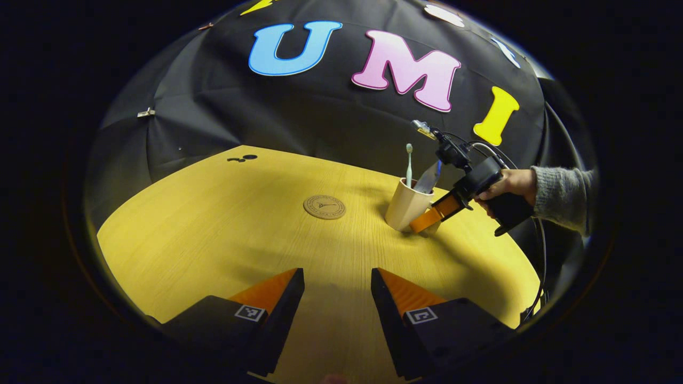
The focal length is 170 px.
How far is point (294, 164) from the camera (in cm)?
54.2
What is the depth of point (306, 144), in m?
0.614
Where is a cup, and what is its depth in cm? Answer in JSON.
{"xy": [411, 201], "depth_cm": 29.3}
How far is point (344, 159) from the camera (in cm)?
64.3
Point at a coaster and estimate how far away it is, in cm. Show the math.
Position in the image: (323, 206)
Endpoints: (303, 203), (345, 211)
Span in the image = √((345 − 303)² + (211 − 203)²) = 43 px
True span ≈ 8.9 cm
Distance from the camera = focal length × true span ÷ span in the image = 170 × 8.9 ÷ 43 = 35.2 cm
